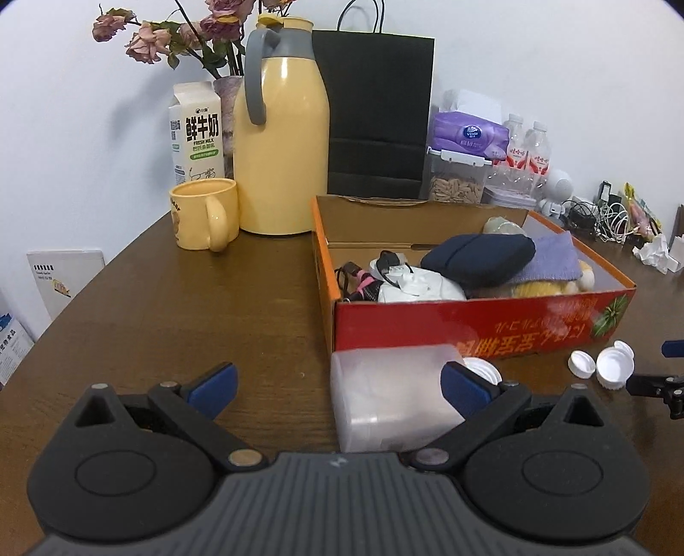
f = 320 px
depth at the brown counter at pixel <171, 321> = 10.6 in
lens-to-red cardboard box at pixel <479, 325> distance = 8.2 in
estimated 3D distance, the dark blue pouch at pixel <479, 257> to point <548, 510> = 10.1 in
